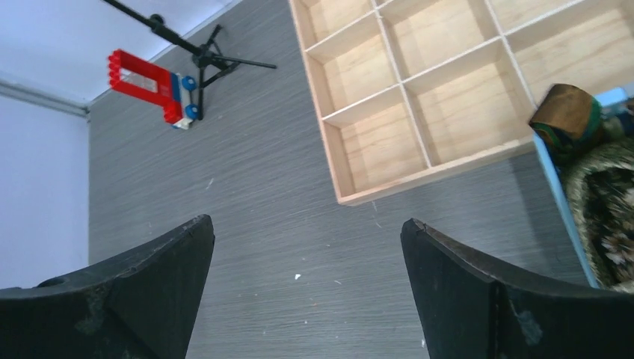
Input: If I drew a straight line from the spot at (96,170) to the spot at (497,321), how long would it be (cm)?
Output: 92.9 cm
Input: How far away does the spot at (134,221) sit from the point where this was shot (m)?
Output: Looks like 0.688 m.
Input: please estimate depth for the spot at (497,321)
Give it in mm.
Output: It's 73 mm away.
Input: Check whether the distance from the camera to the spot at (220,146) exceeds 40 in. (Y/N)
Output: N
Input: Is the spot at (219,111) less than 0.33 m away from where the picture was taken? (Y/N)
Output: N
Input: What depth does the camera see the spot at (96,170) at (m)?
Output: I'd estimate 0.796 m.
